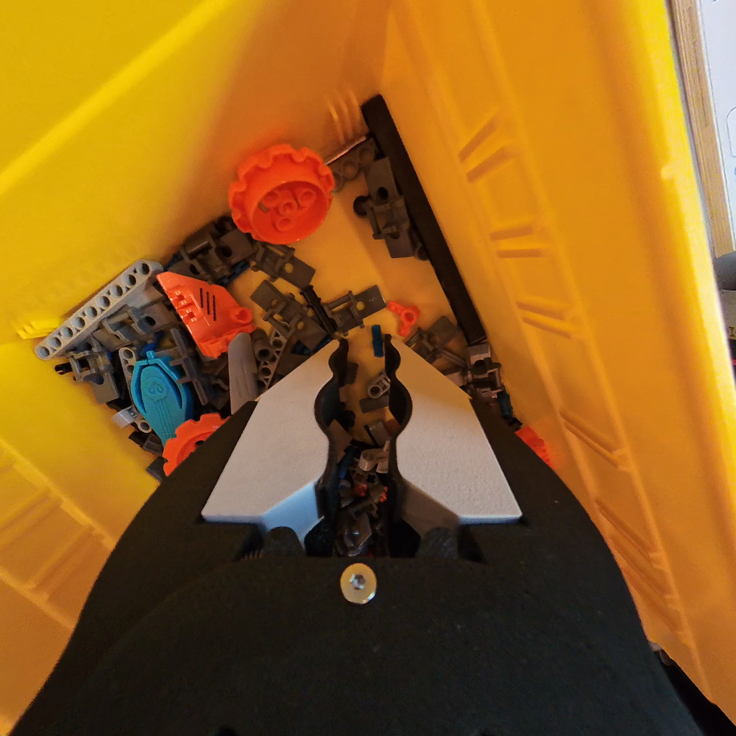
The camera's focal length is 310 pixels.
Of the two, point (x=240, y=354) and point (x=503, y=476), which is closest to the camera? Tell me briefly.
Point (x=503, y=476), it seems.
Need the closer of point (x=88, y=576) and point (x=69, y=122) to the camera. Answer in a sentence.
Point (x=69, y=122) is closest.
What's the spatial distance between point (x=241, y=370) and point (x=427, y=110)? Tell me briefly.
About 119 millimetres apart.
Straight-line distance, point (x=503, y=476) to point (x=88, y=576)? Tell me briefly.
About 165 millimetres, straight-line.
